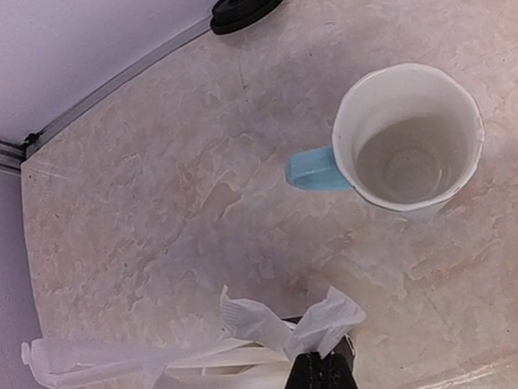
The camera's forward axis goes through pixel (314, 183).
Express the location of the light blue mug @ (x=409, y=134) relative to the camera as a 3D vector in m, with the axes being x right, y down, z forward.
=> [0.071, -0.037, 0.273]
